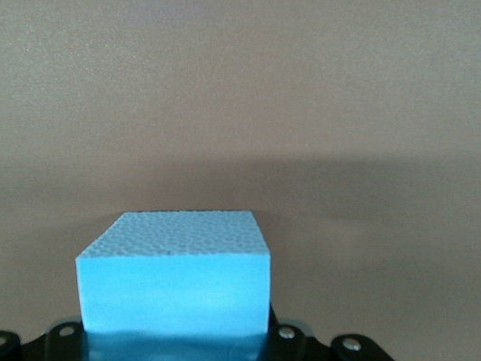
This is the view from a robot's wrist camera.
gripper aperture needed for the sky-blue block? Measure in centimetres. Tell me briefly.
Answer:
Maybe 5.9 centimetres.
